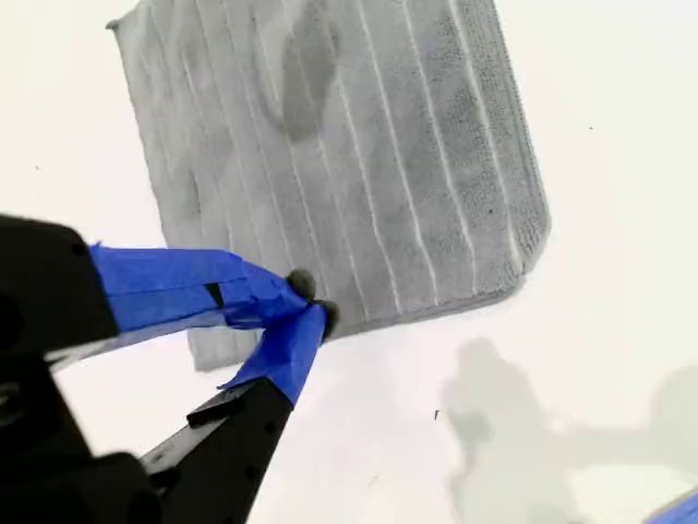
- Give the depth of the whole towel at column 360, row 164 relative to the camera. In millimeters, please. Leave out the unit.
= 296
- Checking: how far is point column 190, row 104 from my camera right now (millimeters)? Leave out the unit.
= 399
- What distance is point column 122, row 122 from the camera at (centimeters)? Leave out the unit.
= 46.5
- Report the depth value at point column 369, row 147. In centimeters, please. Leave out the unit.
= 29.0
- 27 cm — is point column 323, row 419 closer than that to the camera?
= no
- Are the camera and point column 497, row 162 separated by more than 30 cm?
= no
